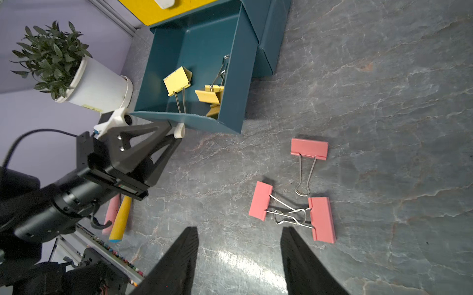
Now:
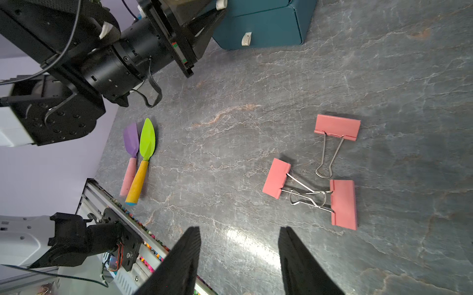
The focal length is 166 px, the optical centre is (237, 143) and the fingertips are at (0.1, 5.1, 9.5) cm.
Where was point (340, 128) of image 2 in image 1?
[311, 150]
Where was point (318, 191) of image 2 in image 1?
[299, 209]
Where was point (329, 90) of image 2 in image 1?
[300, 115]
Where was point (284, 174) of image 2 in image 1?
[267, 196]
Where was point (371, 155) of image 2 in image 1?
[340, 172]
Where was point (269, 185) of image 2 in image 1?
[254, 208]
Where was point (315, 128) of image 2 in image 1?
[291, 150]
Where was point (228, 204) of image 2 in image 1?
[217, 230]
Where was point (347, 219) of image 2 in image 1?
[326, 233]
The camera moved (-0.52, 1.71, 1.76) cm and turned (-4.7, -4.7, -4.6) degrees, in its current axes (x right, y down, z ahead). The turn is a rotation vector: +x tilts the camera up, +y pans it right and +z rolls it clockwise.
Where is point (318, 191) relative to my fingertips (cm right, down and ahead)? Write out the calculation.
In image 1: (299, 209)
Lens distortion: small
Without the rotation = (299, 209) rotated by (4.7, 4.7, 4.6) degrees = (308, 201)
Shift in x = 308 - 318 = -10 px
Pixels from centre = 308 - 237 = 71 px
Depth = (focal length × move right - pixels from centre × move ahead) / shift = (166 × (-0.52) - 71 × 1.76) / (-10) = (-86.32 - 124.96) / (-10) = -211.28 / (-10) = 21.1 cm
Right of the camera ≈ 10.3 cm
Down from the camera ≈ 5.7 cm
From the fingertips = (right, down, depth) - fingertips = (10.3, 5.7, 21.1) - (0.1, 5.1, 9.5) = (10.2, 0.6, 11.6) cm
Between the fingers? no
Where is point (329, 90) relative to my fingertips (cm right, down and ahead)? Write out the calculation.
In image 1: (300, 115)
Lens distortion: small, but non-square pixels can throw off triangulation
Depth ≈ 24.6 cm
Right of the camera ≈ 13.6 cm
Down from the camera ≈ -7.4 cm
From the fingertips = (right, down, depth) - fingertips = (13.6, -7.4, 24.6) - (0.1, 5.1, 9.5) = (13.5, -12.5, 15.1) cm
Between the fingers? no
